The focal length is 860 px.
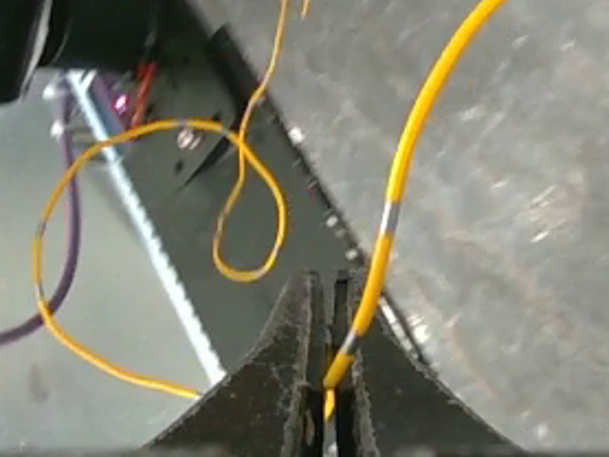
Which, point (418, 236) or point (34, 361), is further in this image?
point (34, 361)

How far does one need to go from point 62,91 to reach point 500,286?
0.33 meters

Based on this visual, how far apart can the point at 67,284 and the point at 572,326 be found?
0.34m

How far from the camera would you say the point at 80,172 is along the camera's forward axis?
0.55 m

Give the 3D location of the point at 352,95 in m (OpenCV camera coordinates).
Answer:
(0.022, -0.061, 0.391)

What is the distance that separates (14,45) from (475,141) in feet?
0.70

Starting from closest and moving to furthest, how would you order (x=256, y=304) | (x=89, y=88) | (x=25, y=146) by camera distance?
(x=256, y=304) < (x=89, y=88) < (x=25, y=146)

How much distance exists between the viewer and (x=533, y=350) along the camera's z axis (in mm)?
338

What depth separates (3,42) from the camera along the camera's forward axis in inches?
15.36

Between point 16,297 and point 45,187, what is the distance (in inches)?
3.56

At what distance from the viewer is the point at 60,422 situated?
0.59 meters

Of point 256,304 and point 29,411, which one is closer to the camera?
point 256,304

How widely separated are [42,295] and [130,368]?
0.310 ft

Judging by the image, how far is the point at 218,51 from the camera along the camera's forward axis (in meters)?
0.45

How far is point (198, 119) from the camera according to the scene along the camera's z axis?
0.46 m

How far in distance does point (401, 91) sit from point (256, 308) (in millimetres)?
141

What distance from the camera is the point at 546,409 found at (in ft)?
1.10

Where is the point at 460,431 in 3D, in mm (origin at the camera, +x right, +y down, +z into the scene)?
(15, 20, 83)

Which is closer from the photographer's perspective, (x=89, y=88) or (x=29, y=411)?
(x=89, y=88)

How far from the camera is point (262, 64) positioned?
0.43 m

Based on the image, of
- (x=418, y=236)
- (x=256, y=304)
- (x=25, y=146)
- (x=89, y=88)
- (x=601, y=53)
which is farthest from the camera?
(x=25, y=146)

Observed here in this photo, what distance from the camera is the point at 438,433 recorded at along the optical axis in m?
0.08

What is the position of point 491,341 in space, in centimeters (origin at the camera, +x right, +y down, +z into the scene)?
(7.7, 4.6, 35.2)
